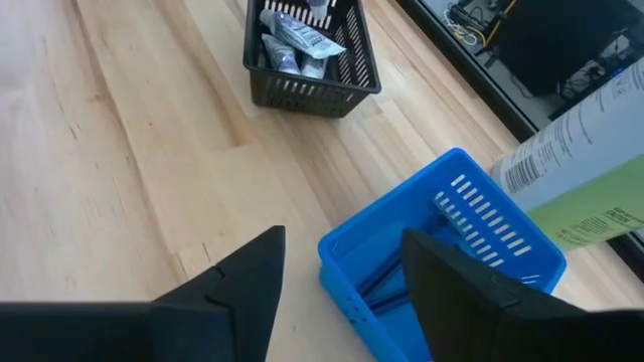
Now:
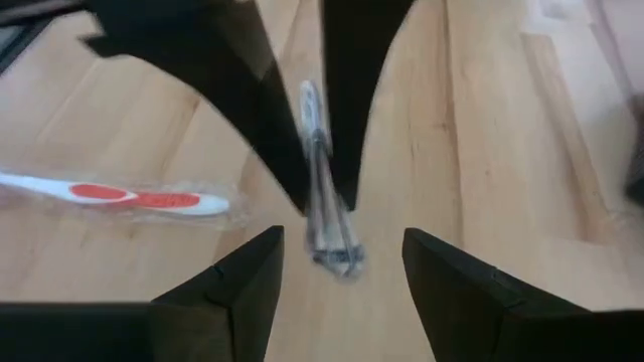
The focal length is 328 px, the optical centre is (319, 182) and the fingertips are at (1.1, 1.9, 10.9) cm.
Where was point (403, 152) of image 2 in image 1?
[62, 135]
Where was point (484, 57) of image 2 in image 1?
[122, 21]
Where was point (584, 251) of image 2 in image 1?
[238, 154]
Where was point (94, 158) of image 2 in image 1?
out of view
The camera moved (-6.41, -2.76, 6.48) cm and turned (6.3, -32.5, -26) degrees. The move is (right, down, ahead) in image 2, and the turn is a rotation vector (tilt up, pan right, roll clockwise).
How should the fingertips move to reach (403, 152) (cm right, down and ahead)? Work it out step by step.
In image 1: (62, 135)
Lens distortion: small
With the camera's turn undone = (62, 135) rotated by (-6.3, 32.5, 26) degrees = (312, 128)
Disparity in x = 312 - 403 = -91 px
Pixels from centre = 312 - 319 = -7 px
Depth = (focal length * move right - pixels from centre * move ahead) / disparity = (328 * (-6.41) - (-7) * 6.48) / (-91) = (-2102.48 - (-45.36)) / (-91) = -2057.12 / (-91) = 22.6 cm
Right of the camera = (x - centre x) * depth / focal length = (403 - 319) * 22.6 / 328 = 5.8 cm
Down from the camera = (y - centre y) * depth / focal length = (152 - 182) * 22.6 / 328 = -2.1 cm
Offset = (right, down, depth) - fingertips = (5.8, -2.1, 22.6) - (1.1, 1.9, 10.9) = (4.7, -4.0, 11.7) cm
Between the fingers? no
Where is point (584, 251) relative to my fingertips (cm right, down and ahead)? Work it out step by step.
In image 1: (238, 154)
Lens distortion: small
With the camera's turn undone = (238, 154) rotated by (-6.3, 32.5, 26) degrees = (436, 200)
Disparity in x = 436 - 584 = -148 px
Pixels from centre = 436 - 319 = 117 px
Depth = (focal length * move right - pixels from centre * move ahead) / disparity = (328 * (-6.41) - 117 * 6.48) / (-148) = (-2102.48 - 758.16) / (-148) = -2860.64 / (-148) = 19.3 cm
Right of the camera ≈ 15.8 cm
Down from the camera ≈ 4.2 cm
Offset = (right, down, depth) - fingertips = (15.8, 4.2, 19.3) - (1.1, 1.9, 10.9) = (14.7, 2.3, 8.4) cm
Between the fingers? no
